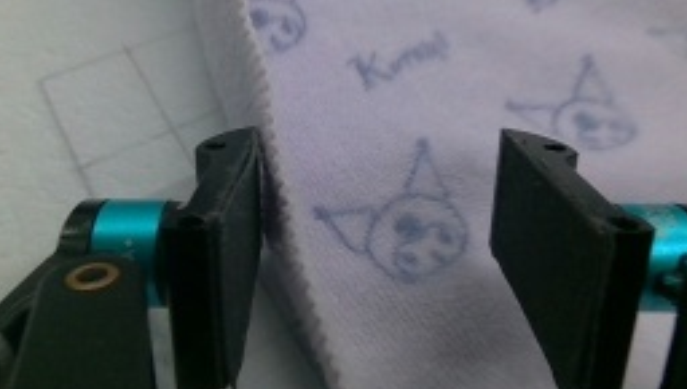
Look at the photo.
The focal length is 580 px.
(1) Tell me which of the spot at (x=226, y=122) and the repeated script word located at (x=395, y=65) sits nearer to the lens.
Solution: That would be the spot at (x=226, y=122).
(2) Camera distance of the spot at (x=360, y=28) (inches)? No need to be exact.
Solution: Roughly 5 inches.
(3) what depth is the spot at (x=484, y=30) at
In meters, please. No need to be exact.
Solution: Maybe 0.15 meters.
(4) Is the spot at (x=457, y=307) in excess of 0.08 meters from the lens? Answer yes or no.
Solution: yes
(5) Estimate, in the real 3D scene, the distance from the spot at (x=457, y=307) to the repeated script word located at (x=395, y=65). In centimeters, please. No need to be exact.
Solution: About 6 centimeters.
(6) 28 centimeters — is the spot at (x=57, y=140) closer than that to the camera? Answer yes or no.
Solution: yes
